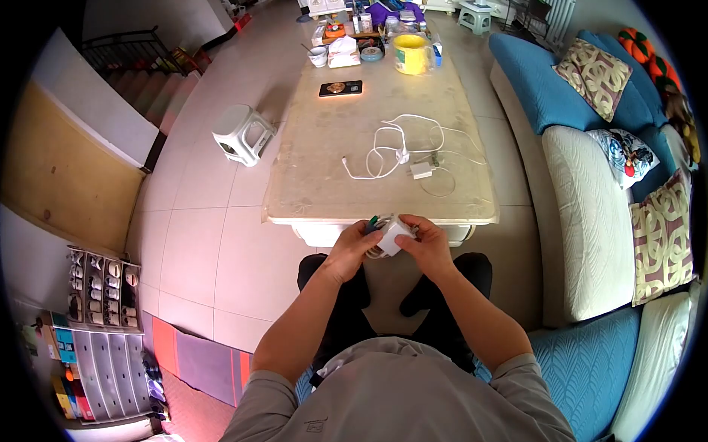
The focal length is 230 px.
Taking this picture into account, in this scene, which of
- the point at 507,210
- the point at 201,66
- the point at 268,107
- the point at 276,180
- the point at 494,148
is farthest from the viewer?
the point at 201,66

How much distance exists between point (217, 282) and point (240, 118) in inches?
36.56

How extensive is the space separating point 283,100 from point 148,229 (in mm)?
1491

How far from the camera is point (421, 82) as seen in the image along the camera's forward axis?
750 millimetres

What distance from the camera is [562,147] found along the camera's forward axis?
0.623 metres

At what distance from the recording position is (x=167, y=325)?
3.422 ft

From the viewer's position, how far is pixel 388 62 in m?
0.796

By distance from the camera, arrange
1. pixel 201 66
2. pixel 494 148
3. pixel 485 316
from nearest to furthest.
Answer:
pixel 485 316 < pixel 494 148 < pixel 201 66

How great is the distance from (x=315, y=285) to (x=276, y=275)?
2.943 ft

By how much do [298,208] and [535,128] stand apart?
3.634ft

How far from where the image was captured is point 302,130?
2.454 feet

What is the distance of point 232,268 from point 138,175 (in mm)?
1507

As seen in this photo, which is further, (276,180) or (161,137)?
(161,137)

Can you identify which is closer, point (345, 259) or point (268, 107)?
point (345, 259)

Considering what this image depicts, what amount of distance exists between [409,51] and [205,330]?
5.466 feet

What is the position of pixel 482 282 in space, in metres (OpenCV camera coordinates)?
(0.337, 0.160, 0.526)

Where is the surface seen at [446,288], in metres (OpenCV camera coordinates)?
(0.151, 0.111, 0.350)

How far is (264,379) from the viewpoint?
264 millimetres

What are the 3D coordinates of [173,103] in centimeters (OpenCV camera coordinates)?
(-190.1, -124.1, 164.6)

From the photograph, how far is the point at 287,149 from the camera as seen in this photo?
721 millimetres

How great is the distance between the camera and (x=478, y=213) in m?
0.574

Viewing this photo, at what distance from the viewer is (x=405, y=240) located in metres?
0.374

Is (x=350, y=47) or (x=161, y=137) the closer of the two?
(x=350, y=47)
